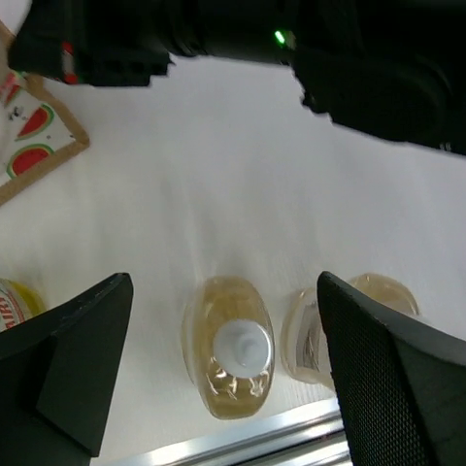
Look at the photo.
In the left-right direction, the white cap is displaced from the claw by 1 cm to the right.
